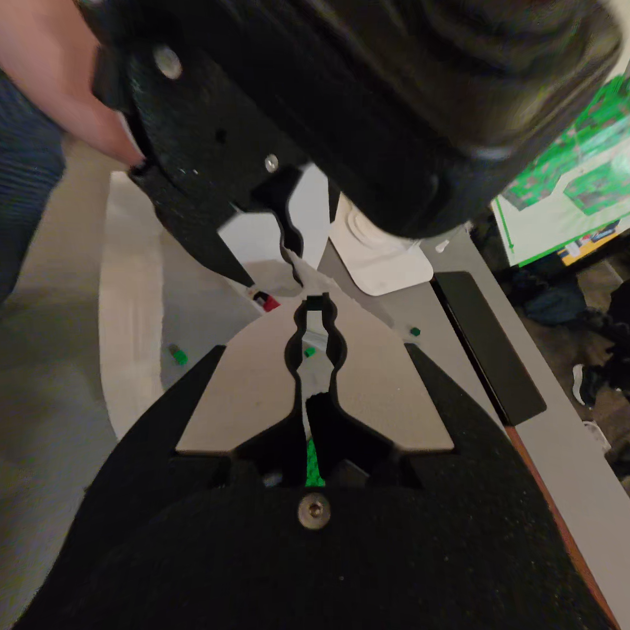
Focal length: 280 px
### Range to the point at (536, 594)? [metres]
The range from the camera to the point at (536, 594) is 0.040m.

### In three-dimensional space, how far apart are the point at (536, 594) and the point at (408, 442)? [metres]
Between the point at (536, 594) and the point at (408, 442), the distance is 0.029m.

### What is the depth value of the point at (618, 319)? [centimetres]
Looking through the camera, the point at (618, 319) is about 143.7cm away.

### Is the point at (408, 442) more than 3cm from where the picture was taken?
Yes.

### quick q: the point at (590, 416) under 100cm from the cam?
No.

